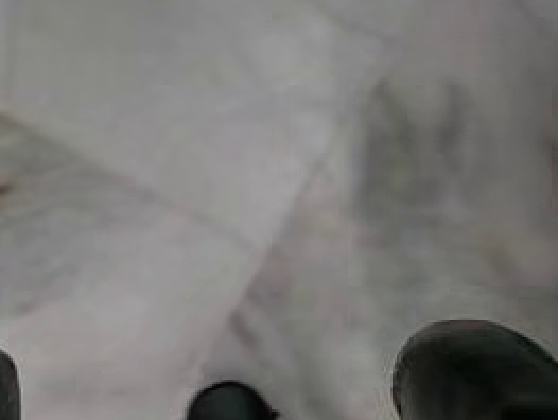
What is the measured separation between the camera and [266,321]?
24.64 inches

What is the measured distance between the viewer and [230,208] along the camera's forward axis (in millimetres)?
635

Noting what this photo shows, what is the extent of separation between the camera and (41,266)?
61.6cm

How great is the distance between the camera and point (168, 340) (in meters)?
0.62

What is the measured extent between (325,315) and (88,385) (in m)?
0.18

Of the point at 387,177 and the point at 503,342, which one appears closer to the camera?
the point at 503,342

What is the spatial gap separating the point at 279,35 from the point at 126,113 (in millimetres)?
126

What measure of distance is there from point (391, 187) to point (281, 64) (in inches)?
4.76

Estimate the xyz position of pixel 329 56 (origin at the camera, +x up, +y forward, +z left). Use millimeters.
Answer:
(110, 656, -35)

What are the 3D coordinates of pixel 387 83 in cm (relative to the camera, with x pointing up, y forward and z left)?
(9.0, 65.7, -7.6)

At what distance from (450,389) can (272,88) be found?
569 mm

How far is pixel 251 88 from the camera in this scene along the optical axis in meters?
0.65

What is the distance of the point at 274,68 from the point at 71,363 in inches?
10.36

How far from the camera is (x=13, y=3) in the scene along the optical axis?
64.0cm

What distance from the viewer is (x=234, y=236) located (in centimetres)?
63.2

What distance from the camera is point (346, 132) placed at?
65.0 centimetres

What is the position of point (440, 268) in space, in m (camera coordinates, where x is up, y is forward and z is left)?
(-0.044, 0.642, -0.115)

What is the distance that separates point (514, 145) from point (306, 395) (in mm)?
235

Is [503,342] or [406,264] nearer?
[503,342]

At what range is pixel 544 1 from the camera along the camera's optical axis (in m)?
0.67

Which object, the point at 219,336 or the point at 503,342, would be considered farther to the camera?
the point at 219,336
